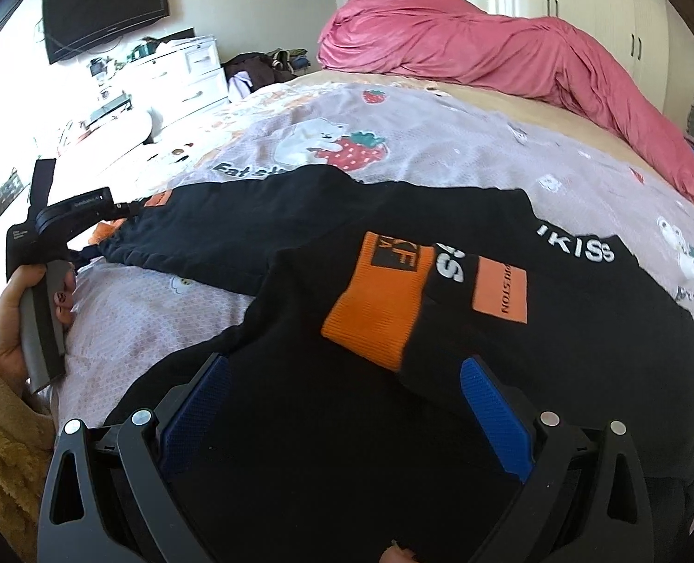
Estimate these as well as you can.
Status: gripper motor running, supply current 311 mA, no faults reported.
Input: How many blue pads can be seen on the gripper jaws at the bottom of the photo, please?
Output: Two
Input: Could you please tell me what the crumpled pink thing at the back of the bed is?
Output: A blanket or duvet
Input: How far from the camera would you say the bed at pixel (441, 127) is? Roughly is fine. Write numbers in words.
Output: thirty-seven centimetres
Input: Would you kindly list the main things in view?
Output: Black sweatshirt, bed, printed sheet, pink blanket, white drawers, screen, hand-held gripper, hand
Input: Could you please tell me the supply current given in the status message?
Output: 311 mA
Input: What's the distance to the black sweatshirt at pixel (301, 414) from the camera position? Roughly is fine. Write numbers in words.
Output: thirteen centimetres
